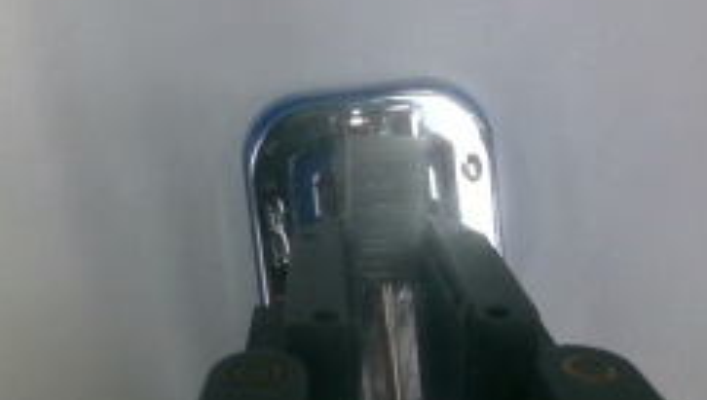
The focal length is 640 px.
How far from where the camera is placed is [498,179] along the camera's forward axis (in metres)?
0.155

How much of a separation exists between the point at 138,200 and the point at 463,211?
0.255ft

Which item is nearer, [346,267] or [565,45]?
[346,267]

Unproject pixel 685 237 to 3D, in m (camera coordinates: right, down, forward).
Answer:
(0.080, 0.009, 0.156)

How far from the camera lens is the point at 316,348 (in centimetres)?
7.3

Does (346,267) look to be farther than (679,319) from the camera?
No

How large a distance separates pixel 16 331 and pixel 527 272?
129 millimetres

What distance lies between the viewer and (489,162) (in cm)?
13.9

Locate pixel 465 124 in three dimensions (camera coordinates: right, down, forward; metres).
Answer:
(0.024, -0.016, 0.138)

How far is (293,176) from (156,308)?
52 millimetres

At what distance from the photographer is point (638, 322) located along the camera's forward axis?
0.157 meters

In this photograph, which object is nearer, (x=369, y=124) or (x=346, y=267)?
(x=346, y=267)

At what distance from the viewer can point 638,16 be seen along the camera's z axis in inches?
6.04

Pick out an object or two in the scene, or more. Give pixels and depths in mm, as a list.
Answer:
- stapler (372, 153): 99 mm

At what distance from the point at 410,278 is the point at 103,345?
0.094 m

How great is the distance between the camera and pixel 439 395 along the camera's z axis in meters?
0.085

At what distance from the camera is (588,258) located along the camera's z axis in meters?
0.156

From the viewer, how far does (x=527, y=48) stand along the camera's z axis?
15.3cm
